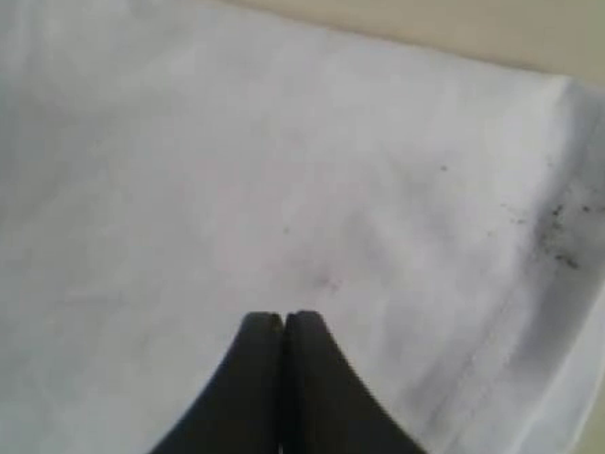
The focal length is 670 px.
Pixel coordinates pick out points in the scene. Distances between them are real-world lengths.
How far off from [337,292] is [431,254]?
0.092 feet

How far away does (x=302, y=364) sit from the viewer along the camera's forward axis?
97 mm

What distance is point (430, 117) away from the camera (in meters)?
0.178

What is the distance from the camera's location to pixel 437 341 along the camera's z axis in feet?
0.602

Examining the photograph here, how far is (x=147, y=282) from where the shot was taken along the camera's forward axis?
20.6 centimetres

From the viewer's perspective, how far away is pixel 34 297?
21.7 centimetres

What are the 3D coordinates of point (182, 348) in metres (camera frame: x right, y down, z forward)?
(-0.036, 0.036, 0.204)

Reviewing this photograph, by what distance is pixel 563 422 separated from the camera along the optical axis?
0.177 m

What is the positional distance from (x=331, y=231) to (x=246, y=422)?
0.109 m

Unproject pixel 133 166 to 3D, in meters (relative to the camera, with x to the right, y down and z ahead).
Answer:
(-0.052, -0.019, 0.204)

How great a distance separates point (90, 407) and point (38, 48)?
0.377 feet

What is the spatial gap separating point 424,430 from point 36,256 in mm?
130

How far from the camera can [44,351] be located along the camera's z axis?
218 millimetres

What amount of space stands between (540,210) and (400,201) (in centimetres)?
3.5

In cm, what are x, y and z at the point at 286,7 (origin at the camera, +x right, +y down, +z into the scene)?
(-0.5, -6.2, 18.6)

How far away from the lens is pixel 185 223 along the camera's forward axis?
0.201 meters

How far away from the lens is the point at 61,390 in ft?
0.712

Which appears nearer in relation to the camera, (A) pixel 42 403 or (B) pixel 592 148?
(B) pixel 592 148

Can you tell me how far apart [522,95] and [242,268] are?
0.090 m
